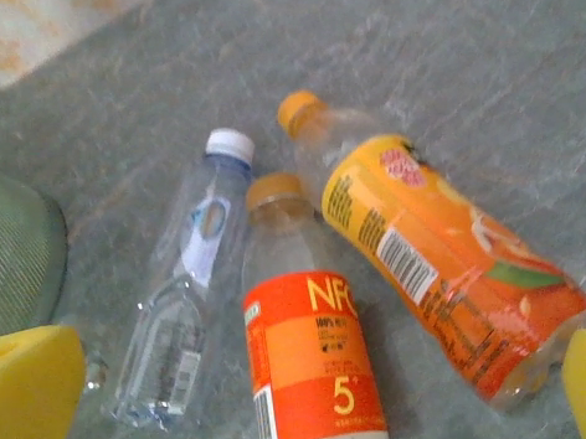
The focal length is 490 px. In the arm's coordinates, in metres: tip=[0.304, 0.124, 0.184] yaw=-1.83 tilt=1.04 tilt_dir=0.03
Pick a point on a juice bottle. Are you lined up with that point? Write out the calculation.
Juice bottle: pixel (448, 272)
Spot straight below the gripper: (485, 404)
Error right in the image ≈ 0.003 m
Error up in the image ≈ 0.046 m
Image right, in the arm's axes = (cos(yaw), sin(yaw)) = (cos(-1.83), sin(-1.83)) = (-0.256, -0.967)
Image up, in the arm's axes = (-sin(yaw), cos(yaw)) = (0.967, -0.256)
Move = error right × image right + error up × image up = 0.003 × (-0.256, -0.967) + 0.046 × (0.967, -0.256) = (0.044, -0.015) m
New position = tip + move = (0.304, 0.124) + (0.044, -0.015) = (0.348, 0.109) m
Length of the move = √(0.044² + (-0.015)²) = 0.046 m
Lined up (within 0.02 m)? 0.046 ≥ 0.02, so no
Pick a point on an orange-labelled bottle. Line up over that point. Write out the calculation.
Orange-labelled bottle: pixel (315, 377)
Spot straight below the gripper: (485, 404)
Error right in the image ≈ -0.059 m
Error up in the image ≈ 0.009 m
Image right, in the arm's axes = (cos(yaw), sin(yaw)) = (cos(-1.83), sin(-1.83)) = (-0.256, -0.967)
Image up, in the arm's axes = (-sin(yaw), cos(yaw)) = (0.967, -0.256)
Move = error right × image right + error up × image up = -0.059 × (-0.256, -0.967) + 0.009 × (0.967, -0.256) = (0.024, 0.055) m
New position = tip + move = (0.304, 0.124) + (0.024, 0.055) = (0.328, 0.179) m
Length of the move = √(0.024² + 0.055²) = 0.060 m
Lined up before the move (within 0.02 m)? 0.060 ≥ 0.02, so no
